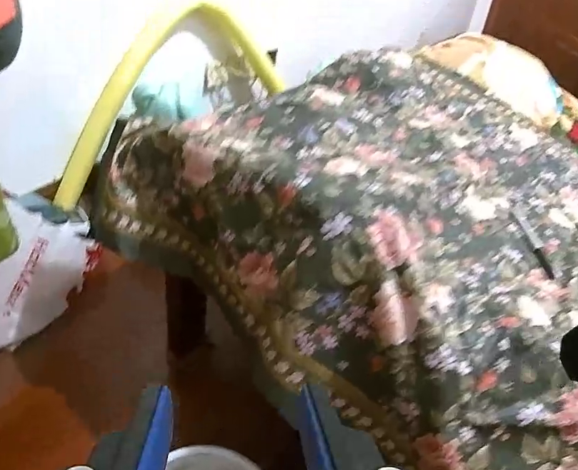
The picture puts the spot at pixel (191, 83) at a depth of 1181 millimetres.
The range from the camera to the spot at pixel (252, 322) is 454 millimetres.
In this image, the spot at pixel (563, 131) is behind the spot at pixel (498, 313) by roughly 347 millimetres.
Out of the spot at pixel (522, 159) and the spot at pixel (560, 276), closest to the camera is the spot at pixel (560, 276).
